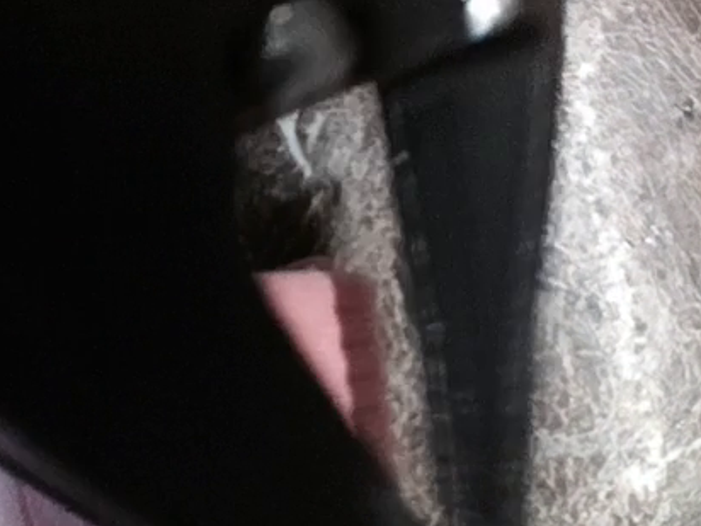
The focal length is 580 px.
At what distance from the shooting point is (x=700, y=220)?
10.3 cm

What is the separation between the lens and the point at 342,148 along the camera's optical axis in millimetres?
108

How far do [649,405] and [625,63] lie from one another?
0.07m

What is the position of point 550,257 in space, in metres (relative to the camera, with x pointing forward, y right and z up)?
(0.104, 0.037, 0.001)

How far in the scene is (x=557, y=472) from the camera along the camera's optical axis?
0.10 m

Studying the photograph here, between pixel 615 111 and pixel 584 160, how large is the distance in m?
0.01

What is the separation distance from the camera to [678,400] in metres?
0.10

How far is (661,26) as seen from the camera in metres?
0.11

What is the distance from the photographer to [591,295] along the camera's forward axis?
0.338ft

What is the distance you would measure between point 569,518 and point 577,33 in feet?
0.32

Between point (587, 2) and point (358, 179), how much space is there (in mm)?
63

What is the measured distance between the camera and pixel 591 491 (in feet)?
0.33

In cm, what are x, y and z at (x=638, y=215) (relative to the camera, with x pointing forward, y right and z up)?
(10.4, 5.6, 1.0)

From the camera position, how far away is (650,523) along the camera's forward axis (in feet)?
0.32

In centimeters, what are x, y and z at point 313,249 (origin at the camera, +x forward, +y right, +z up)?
(10.6, -0.7, 0.2)

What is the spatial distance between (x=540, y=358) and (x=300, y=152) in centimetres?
5.8

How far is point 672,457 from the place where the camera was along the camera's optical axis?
0.10 m
